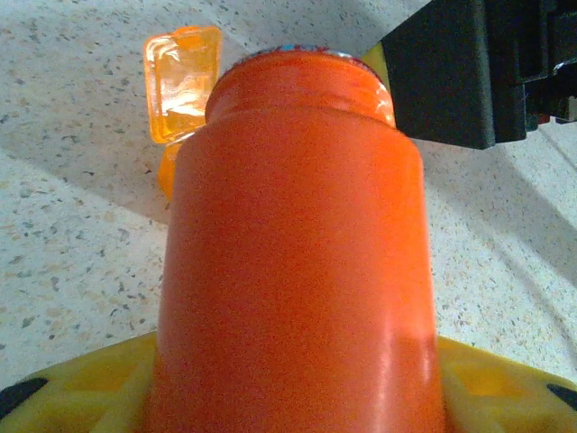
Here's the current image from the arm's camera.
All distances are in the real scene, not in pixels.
Pixel (489, 274) and pixel (6, 179) sit about 0.27 m from each other.
The straight-line distance between pixel (418, 69) and pixel (87, 34) is 0.14 m.
The distance from the bottle located at (293, 234) to pixel (376, 38) is 0.27 m.
The estimated depth of the bottle located at (293, 234) from the camera is 0.05 m.
Measured from the camera, pixel (489, 274) sits behind pixel (418, 69) by 0.11 m.
By my estimate, pixel (376, 38) is 0.27 m from the camera.
